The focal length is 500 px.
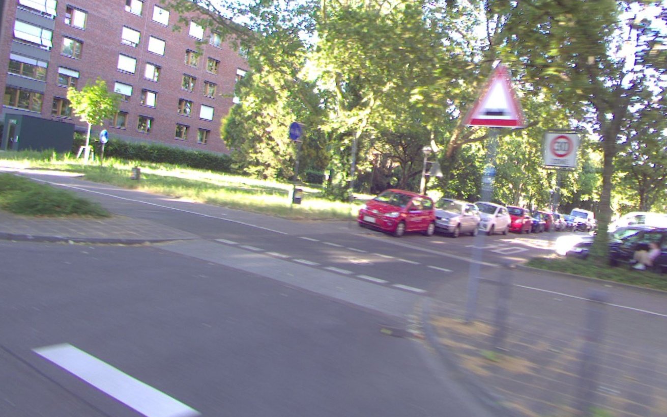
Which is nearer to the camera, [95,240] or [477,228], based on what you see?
[95,240]

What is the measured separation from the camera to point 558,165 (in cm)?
1178

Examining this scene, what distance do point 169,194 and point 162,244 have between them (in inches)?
435

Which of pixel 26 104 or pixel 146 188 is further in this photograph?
pixel 26 104

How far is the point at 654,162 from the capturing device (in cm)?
3327

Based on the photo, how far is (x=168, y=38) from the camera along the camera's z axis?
62.6 m

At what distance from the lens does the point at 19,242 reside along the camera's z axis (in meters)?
8.68

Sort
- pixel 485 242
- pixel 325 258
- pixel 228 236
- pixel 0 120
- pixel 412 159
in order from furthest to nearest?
pixel 0 120
pixel 412 159
pixel 485 242
pixel 228 236
pixel 325 258

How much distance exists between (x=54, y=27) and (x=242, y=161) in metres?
22.4

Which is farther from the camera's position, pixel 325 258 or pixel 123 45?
pixel 123 45

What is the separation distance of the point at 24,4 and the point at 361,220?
1920 inches

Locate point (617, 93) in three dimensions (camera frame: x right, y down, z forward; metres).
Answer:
(7.07, -2.75, 11.66)

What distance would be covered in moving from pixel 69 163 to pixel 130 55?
107ft

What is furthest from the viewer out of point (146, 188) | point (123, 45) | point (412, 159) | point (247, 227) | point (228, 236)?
point (123, 45)

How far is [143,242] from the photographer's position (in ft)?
31.8

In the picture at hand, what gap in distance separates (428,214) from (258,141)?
32.5m

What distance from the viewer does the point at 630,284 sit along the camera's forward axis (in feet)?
35.4

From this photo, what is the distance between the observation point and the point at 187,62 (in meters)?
65.4

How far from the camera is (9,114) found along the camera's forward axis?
41950 millimetres

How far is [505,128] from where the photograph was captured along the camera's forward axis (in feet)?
18.3

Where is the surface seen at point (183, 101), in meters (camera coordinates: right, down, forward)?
(-18.60, -13.08, 65.48)

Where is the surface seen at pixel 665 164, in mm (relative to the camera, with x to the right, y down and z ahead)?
(22871, -2861, 31969)

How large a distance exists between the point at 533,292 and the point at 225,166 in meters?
55.4
